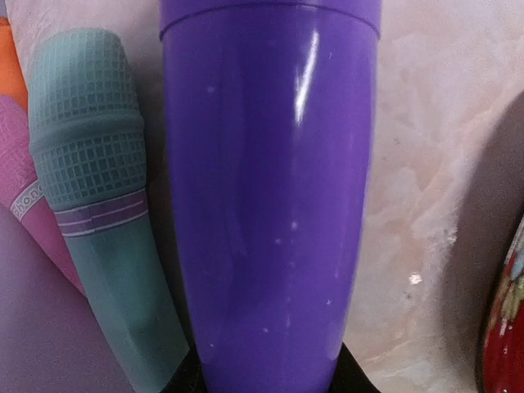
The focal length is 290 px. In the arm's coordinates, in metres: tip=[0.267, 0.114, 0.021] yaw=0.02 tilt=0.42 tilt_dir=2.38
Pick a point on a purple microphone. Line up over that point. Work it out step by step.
Purple microphone: pixel (270, 78)
Going straight down, the gripper lands at: (277, 318)
Gap right in the picture ≈ 0.014 m (measured parallel to the ground, though from here the point appears left of the landing spot)
Gap up in the picture ≈ 0.077 m
Picture right, in the arm's axes = (cos(yaw), sin(yaw)) = (cos(0.02), sin(0.02)) = (1.000, 0.020)
Picture up, in the arm's axes = (-sin(yaw), cos(yaw)) = (-0.020, 1.000)
Move = gap right × picture right + gap up × picture up = 0.014 × (1.000, 0.020) + 0.077 × (-0.020, 1.000) = (0.012, 0.077) m
New position = tip + move = (0.267, 0.114) + (0.012, 0.077) = (0.279, 0.191) m
Distance to move = √(0.012² + 0.077²) = 0.078 m
Lined up before moving (within 0.02 m)? 0.078 ≥ 0.02, so no
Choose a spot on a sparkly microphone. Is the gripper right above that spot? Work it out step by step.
Sparkly microphone: pixel (86, 123)
Going straight down, the gripper lands at: (277, 318)
Gap right in the picture ≈ -0.049 m
Gap up in the picture ≈ 0.077 m
Picture right, in the arm's axes = (cos(yaw), sin(yaw)) = (cos(0.02), sin(0.02)) = (1.000, 0.020)
Picture up, in the arm's axes = (-sin(yaw), cos(yaw)) = (-0.020, 1.000)
Move = gap right × picture right + gap up × picture up = -0.049 × (1.000, 0.020) + 0.077 × (-0.020, 1.000) = (-0.051, 0.076) m
New position = tip + move = (0.267, 0.114) + (-0.051, 0.076) = (0.216, 0.190) m
Distance to move = √((-0.051)² + 0.076²) = 0.092 m
Lined up (within 0.02 m)? 0.092 ≥ 0.02, so no
